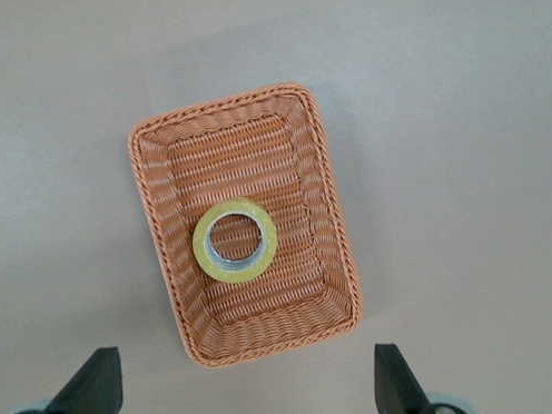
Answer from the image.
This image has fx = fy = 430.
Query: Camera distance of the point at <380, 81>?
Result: Approximately 59.2 centimetres.
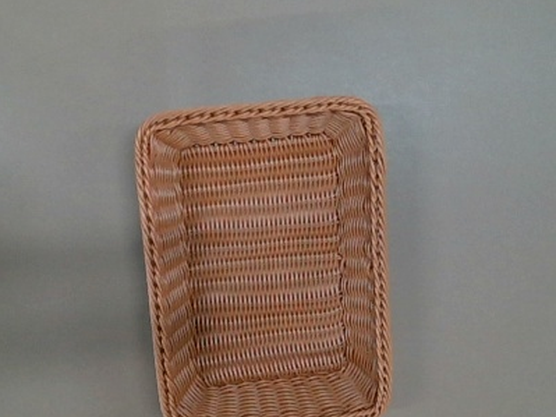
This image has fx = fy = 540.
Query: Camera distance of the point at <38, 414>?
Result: Approximately 60.6 centimetres.
